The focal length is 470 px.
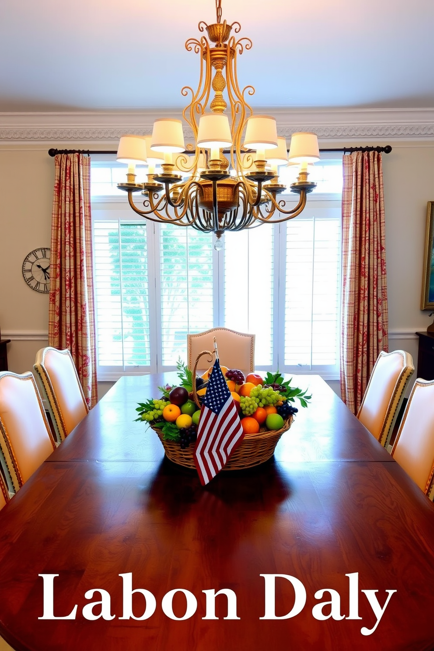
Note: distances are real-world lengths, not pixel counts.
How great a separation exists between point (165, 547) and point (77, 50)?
268cm

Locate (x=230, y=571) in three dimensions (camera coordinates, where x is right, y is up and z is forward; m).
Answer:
(0.03, -0.59, 1.13)

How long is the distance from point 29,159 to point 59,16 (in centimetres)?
194

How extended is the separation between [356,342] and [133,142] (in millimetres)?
2694

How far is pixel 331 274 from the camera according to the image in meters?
4.16

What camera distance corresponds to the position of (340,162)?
4.11 m

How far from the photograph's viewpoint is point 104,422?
2.17 metres

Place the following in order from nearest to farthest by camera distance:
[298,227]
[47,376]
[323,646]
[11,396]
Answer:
[323,646] < [11,396] < [47,376] < [298,227]

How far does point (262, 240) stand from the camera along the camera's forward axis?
4133 mm

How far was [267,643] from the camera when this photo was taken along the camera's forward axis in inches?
36.7

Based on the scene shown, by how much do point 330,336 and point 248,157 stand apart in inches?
92.1

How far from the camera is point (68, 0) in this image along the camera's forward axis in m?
2.16

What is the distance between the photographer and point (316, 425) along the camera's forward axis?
6.93 feet

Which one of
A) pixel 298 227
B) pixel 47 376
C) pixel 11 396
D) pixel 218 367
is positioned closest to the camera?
pixel 218 367

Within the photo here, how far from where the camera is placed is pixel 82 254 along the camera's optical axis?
155 inches

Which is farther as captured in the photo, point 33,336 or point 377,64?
point 33,336

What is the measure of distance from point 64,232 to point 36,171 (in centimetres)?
62

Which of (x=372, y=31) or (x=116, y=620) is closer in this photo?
(x=116, y=620)

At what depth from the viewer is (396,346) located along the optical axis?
424 cm

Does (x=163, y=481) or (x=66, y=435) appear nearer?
(x=163, y=481)

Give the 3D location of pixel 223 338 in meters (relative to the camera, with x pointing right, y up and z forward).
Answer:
(0.05, -0.09, 3.28)

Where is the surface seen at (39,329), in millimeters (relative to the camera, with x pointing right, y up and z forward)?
(-1603, -37, 4234)

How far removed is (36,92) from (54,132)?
594mm
